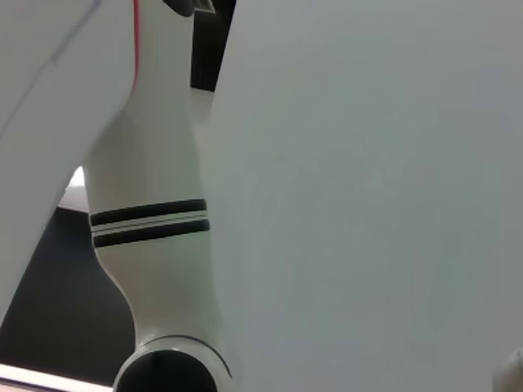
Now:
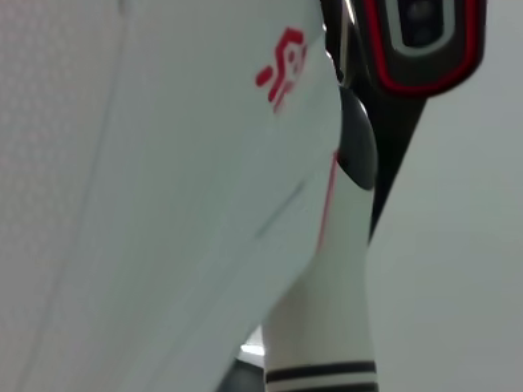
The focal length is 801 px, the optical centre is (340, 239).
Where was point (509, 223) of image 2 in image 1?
[356, 38]
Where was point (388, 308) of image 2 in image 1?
[245, 140]
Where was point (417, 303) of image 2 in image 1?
[274, 131]
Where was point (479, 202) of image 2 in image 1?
[325, 19]
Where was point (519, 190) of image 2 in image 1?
[363, 2]
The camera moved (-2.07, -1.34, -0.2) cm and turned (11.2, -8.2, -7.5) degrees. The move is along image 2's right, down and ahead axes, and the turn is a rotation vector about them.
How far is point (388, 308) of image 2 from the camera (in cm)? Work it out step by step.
In image 1: (245, 140)
Lens distortion: small
With the camera's turn undone = (245, 140) rotated by (-11.2, 8.2, 7.5) degrees = (364, 293)
Shift in x = 364 - 388 = -24 px
Pixels from centre = 364 - 340 = 24 px
Depth = (focal length * move right - pixels from centre * move ahead) / shift = (801 * (-2.07) - 24 * (-0.2)) / (-24) = (-1658.07 - (-4.8)) / (-24) = -1653.27 / (-24) = 68.9 cm
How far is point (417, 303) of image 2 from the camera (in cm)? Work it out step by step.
In image 1: (274, 131)
Lens distortion: small
With the camera's turn undone = (274, 131) rotated by (-11.2, 8.2, 7.5) degrees = (393, 288)
Shift in x = 393 - 417 = -24 px
Pixels from centre = 393 - 340 = 53 px
Depth = (focal length * move right - pixels from centre * move ahead) / shift = (801 * (-2.07) - 53 * (-0.2)) / (-24) = (-1658.07 - (-10.6)) / (-24) = -1647.47 / (-24) = 68.6 cm
